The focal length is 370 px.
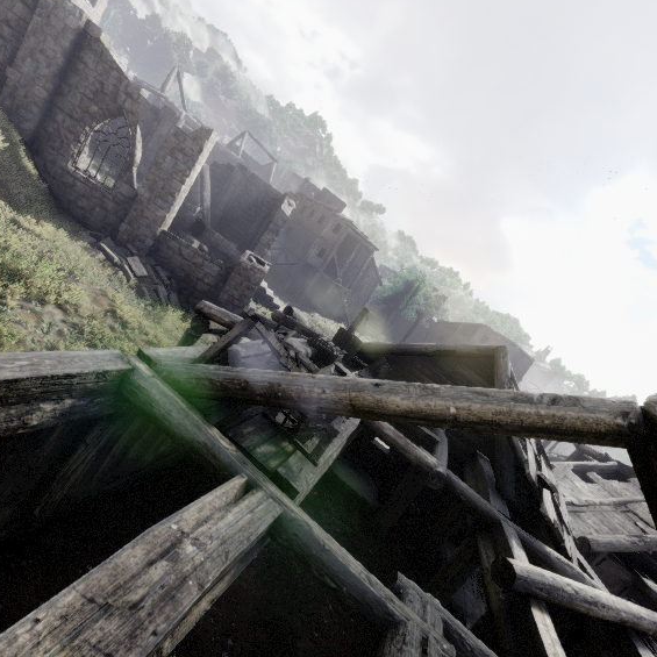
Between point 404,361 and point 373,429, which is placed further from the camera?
point 404,361

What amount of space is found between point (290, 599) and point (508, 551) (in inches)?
168

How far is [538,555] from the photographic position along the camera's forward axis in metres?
7.70

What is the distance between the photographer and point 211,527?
125 inches

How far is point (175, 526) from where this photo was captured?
9.75ft

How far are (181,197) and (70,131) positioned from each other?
175 inches

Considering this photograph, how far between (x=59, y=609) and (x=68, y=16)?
60.5 ft

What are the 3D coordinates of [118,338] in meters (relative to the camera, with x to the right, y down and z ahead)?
(-6.11, 0.32, 10.71)

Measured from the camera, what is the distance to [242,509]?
358 centimetres

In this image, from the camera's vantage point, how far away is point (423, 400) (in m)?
3.67

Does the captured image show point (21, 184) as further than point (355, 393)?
Yes

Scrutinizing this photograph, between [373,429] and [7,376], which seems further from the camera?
[373,429]

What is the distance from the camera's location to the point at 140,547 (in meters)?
2.63

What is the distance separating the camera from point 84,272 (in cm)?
1194

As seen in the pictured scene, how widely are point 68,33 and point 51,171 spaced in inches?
188

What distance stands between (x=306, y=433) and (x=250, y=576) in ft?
14.1

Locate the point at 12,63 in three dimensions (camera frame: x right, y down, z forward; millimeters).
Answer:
(-11453, -9572, 13674)

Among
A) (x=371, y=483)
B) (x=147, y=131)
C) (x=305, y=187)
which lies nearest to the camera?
(x=371, y=483)

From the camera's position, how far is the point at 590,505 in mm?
15198

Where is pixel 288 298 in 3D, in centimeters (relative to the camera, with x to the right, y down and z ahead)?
(-395, -296, 3718)

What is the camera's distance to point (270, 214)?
98.3 feet

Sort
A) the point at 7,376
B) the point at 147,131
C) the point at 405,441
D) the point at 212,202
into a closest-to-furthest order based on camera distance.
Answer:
the point at 7,376 → the point at 405,441 → the point at 147,131 → the point at 212,202

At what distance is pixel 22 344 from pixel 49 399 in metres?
6.05
